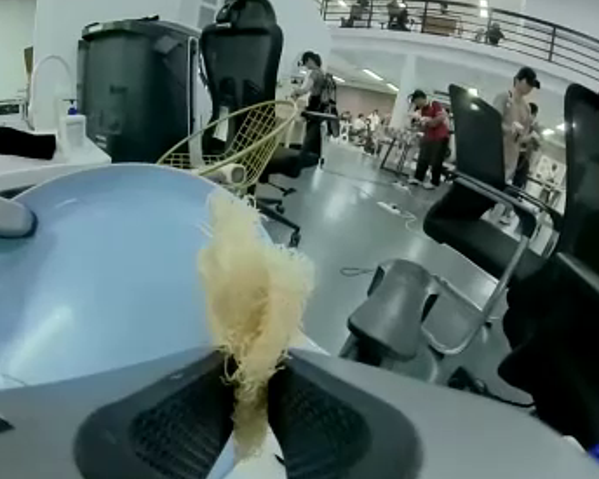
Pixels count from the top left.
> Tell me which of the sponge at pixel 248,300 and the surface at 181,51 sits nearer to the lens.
The sponge at pixel 248,300.
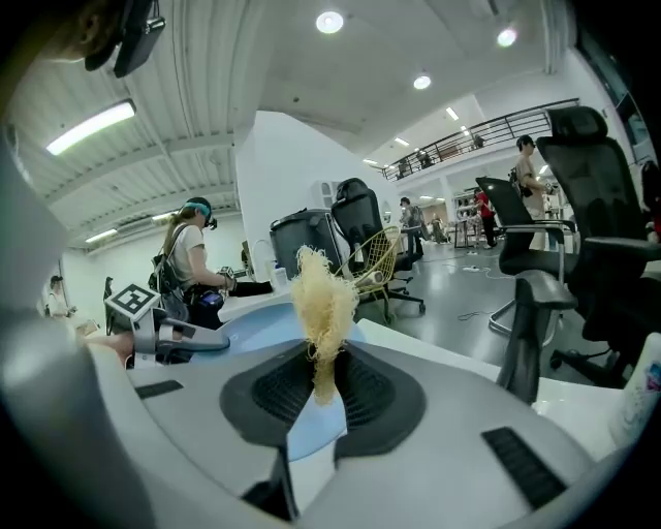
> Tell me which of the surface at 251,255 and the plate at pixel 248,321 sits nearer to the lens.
The plate at pixel 248,321.
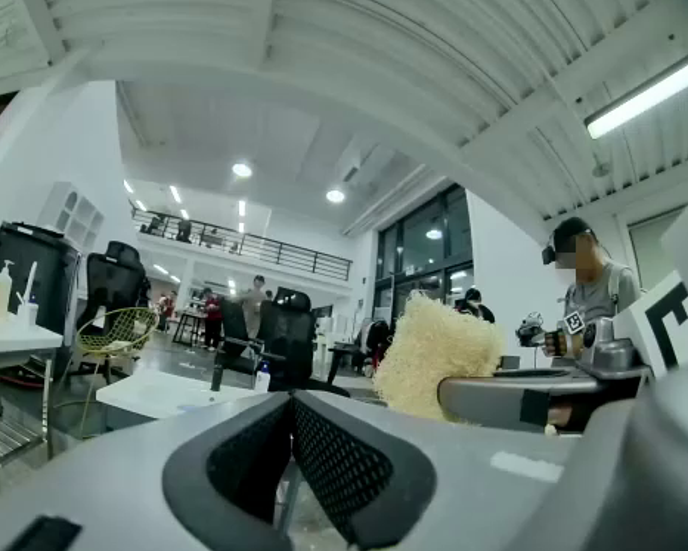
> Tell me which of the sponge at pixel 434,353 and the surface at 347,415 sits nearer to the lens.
The surface at 347,415.
